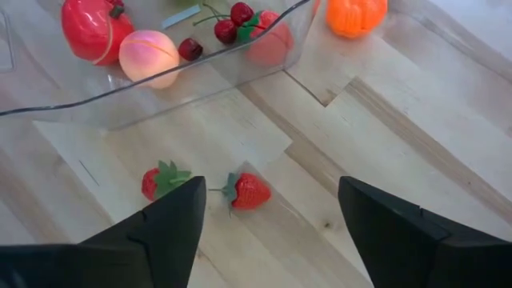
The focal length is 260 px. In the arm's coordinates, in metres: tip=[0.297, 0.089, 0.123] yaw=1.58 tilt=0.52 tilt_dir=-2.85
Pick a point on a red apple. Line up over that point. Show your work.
Red apple: at (94, 28)
Spot straight below the gripper: (290, 183)
Gap right in the picture ~ -0.167 m
Gap up in the picture ~ 0.136 m
Picture right, in the arm's axes = (cos(yaw), sin(yaw)) = (cos(1.58), sin(1.58)) = (-0.009, 1.000)
Picture up, in the arm's axes = (-sin(yaw), cos(yaw)) = (-1.000, -0.009)
Move = gap right * picture right + gap up * picture up = -0.167 * (-0.009, 1.000) + 0.136 * (-1.000, -0.009) = (-0.134, -0.168) m
Target = tip + move = (0.297, 0.089) + (-0.134, -0.168) = (0.163, -0.079) m
Length of the move = sqrt((-0.134)**2 + (-0.168)**2) = 0.215 m
Lined up to begin with (within 0.02 m)? 0.215 >= 0.02, so no
